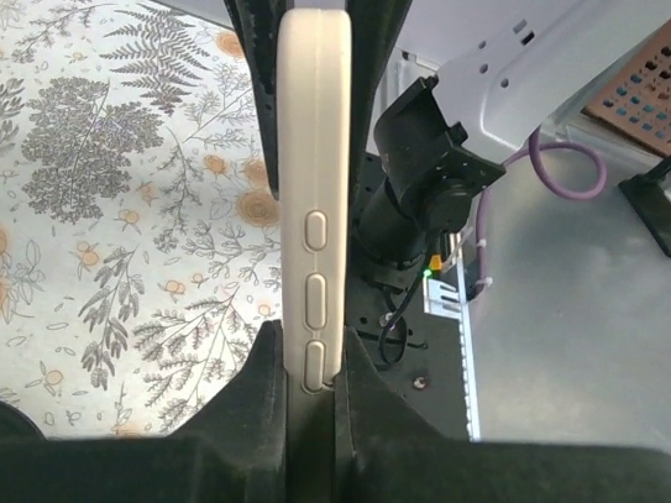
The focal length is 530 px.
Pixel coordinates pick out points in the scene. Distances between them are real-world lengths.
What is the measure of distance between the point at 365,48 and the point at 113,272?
0.316m

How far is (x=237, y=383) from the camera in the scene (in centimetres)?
9.9

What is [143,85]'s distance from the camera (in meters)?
0.483

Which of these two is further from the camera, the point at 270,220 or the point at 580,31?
the point at 270,220

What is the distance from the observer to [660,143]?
2.508 feet

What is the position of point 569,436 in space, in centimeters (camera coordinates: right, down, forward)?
(19.3, 15.4, 43.7)

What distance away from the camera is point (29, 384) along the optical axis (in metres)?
0.312

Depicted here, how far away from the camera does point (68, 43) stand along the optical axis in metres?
0.479

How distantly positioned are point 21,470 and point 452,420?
404mm

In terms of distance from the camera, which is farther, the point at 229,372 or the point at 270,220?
the point at 270,220

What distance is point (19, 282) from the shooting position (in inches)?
13.52

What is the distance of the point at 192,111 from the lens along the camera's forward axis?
48.8 cm

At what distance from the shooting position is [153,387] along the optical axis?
1.111ft

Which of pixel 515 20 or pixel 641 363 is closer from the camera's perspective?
pixel 515 20

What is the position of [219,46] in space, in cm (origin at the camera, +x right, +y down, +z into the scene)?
(-12.1, -21.3, 55.4)

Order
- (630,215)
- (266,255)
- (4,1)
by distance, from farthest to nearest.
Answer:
(630,215) → (4,1) → (266,255)

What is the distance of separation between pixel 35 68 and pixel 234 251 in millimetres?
237

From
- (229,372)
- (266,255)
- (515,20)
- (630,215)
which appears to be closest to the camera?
(515,20)

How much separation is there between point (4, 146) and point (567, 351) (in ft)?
1.662

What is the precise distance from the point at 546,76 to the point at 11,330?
359 mm

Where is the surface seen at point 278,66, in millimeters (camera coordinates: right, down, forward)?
(-9, -30, 86)

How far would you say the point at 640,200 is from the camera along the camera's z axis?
0.673 meters

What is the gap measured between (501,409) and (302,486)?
0.362 meters
